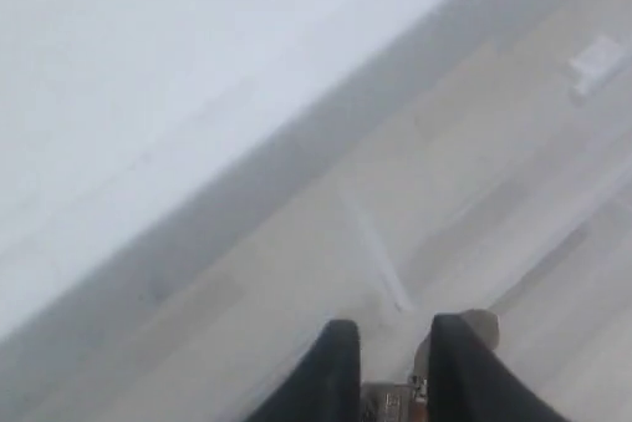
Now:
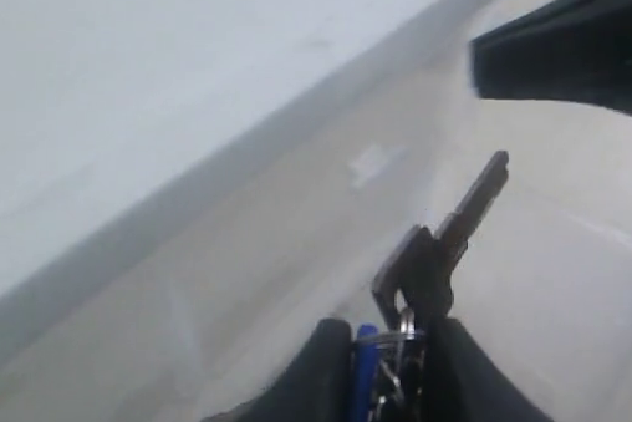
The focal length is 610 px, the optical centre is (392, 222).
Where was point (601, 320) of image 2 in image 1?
out of view
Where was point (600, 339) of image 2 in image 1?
out of view
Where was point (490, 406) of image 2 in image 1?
on the gripper
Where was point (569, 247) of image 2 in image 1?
out of view
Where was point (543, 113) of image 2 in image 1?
out of view
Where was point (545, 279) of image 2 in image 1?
out of view
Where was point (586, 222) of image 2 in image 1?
out of view
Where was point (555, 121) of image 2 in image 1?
out of view
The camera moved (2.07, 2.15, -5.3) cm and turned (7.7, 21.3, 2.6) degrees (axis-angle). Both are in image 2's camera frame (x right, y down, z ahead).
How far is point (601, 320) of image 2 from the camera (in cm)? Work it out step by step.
Same point in image 1: out of view, so can't triangulate
Depth ≈ 39.6 cm
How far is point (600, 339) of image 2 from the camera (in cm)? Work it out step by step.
Same point in image 1: out of view, so can't triangulate
Depth ≈ 38.7 cm
